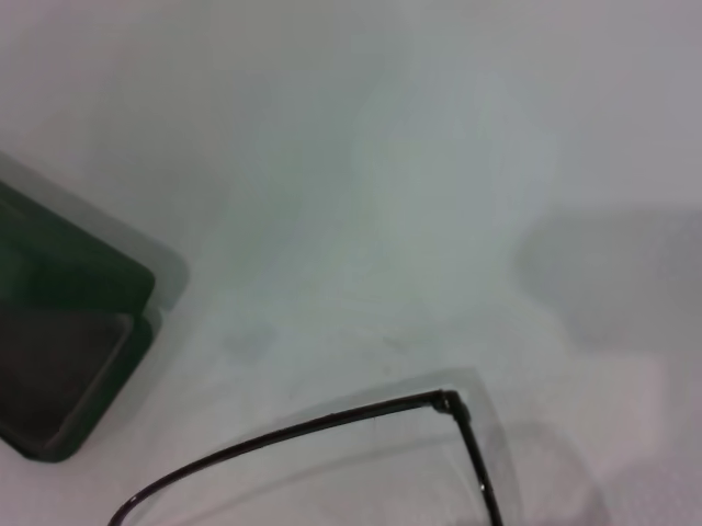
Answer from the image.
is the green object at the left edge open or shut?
Looks open
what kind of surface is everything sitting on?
Smooth, plain whitish-grey surface
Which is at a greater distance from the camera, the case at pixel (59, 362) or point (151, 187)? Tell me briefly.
Point (151, 187), by depth.
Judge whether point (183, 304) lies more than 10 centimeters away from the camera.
yes
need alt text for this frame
A dark green case and part of a thin black glasses-like frame lie on a pale surface.
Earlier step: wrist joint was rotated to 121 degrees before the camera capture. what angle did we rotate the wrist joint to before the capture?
The wrist joint was rotated to 121 degrees.
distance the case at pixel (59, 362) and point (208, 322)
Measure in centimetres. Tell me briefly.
About 6 centimeters apart.
